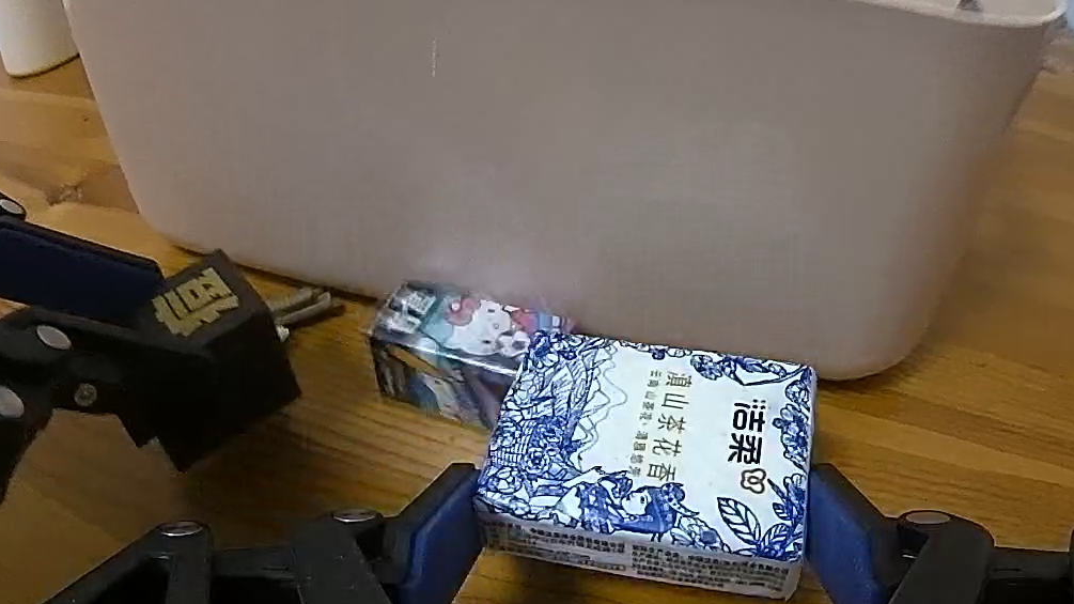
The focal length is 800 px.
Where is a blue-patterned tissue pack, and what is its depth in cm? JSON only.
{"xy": [650, 454], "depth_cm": 13.8}
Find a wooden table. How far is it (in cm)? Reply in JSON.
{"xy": [1024, 402], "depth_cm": 23.1}
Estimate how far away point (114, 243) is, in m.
0.262
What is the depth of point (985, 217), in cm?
30.7
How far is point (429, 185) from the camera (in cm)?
19.5
